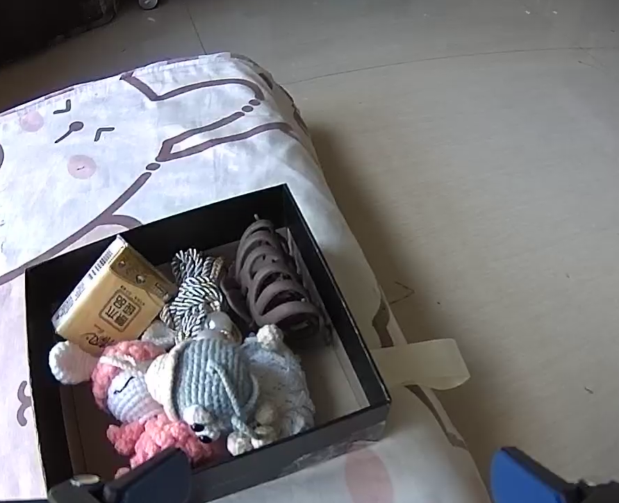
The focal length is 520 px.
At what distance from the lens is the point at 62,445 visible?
275 millimetres

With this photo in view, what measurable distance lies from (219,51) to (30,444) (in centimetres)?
85.1

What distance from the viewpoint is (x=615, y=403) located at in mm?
491

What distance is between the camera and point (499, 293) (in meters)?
0.591

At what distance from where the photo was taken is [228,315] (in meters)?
0.331

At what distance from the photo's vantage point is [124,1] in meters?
1.157

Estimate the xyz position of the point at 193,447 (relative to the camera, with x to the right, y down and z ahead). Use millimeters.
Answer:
(-66, 107, 269)

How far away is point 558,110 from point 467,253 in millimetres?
413

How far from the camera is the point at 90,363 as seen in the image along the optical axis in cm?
30.4

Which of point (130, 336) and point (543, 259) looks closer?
point (130, 336)

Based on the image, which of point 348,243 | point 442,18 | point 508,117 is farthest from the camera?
point 442,18

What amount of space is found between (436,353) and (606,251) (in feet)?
1.336

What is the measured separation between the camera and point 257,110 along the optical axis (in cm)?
54.1

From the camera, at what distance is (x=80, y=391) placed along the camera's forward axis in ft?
1.064

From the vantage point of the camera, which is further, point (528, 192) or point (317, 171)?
point (528, 192)

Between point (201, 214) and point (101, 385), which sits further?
point (201, 214)

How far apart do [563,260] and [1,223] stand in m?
0.663

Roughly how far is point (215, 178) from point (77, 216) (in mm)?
135

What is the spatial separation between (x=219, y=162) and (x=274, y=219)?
0.129 m

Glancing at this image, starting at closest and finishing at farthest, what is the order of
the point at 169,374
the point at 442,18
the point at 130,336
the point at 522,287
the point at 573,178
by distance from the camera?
the point at 169,374 → the point at 130,336 → the point at 522,287 → the point at 573,178 → the point at 442,18

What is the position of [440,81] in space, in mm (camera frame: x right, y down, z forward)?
(228, -312, 880)

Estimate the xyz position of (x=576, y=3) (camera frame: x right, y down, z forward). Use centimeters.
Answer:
(71.2, -71.8, 118.2)

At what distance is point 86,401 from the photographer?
320 millimetres
